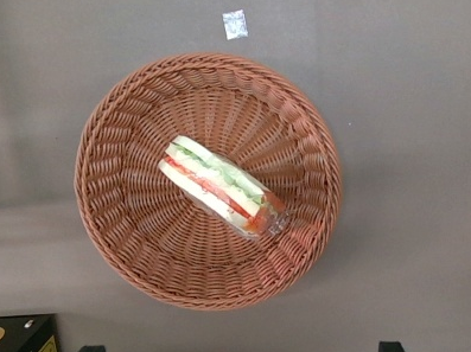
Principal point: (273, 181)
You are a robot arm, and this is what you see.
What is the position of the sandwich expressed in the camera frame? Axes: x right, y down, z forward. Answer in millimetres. [-53, 3, 463]
